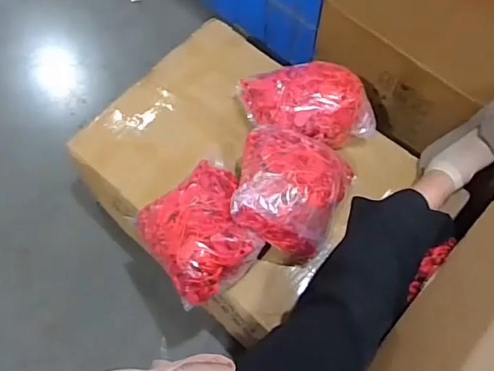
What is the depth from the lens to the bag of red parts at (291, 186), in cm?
79.6
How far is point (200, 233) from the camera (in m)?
0.75
